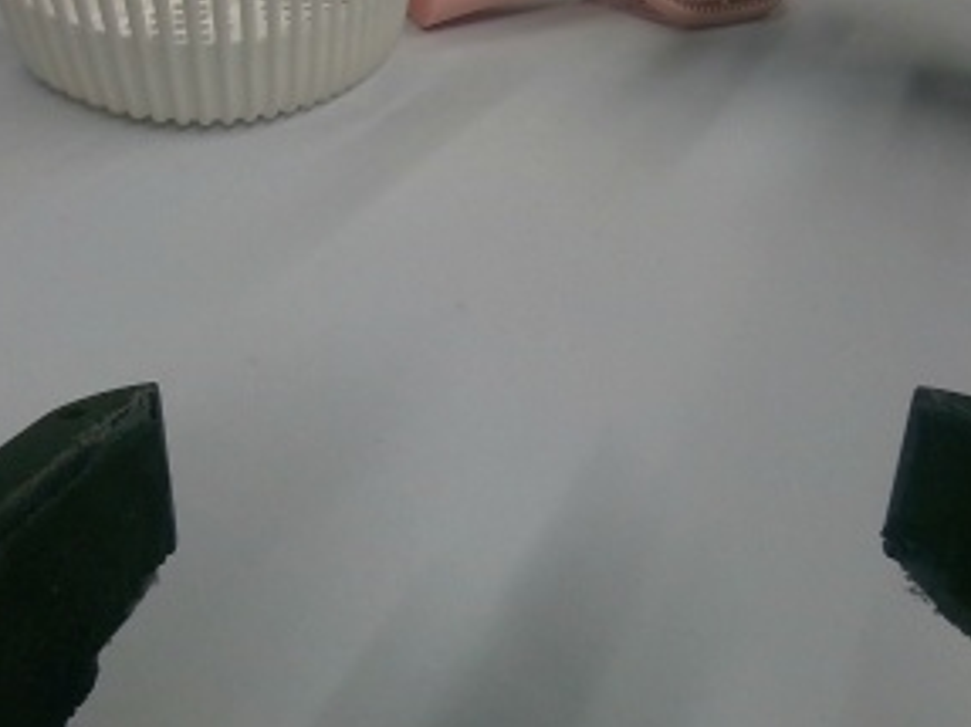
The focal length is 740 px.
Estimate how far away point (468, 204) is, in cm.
24.3
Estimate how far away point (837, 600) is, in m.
0.17
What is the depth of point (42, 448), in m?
0.07
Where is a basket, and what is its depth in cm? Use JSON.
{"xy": [177, 38], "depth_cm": 21.4}
